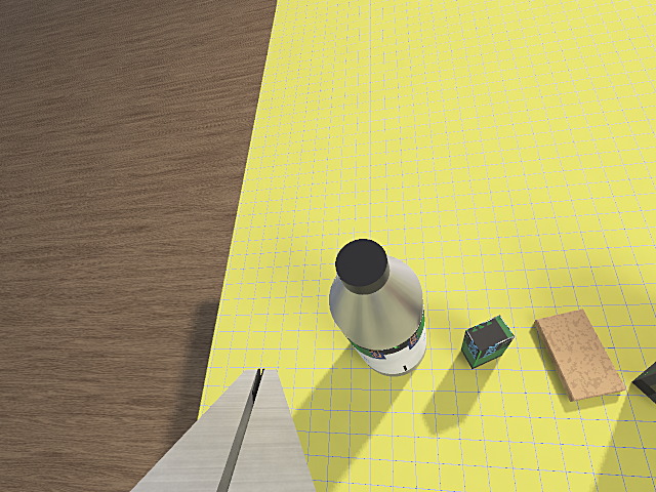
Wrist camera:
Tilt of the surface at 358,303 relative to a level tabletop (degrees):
62 degrees
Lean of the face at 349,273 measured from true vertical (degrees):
90 degrees
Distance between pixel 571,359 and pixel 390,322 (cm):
19.0 cm
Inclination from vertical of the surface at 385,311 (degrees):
28 degrees
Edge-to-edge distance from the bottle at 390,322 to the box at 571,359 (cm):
9.8 cm
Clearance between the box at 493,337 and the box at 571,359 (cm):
3.7 cm
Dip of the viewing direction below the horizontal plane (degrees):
59 degrees
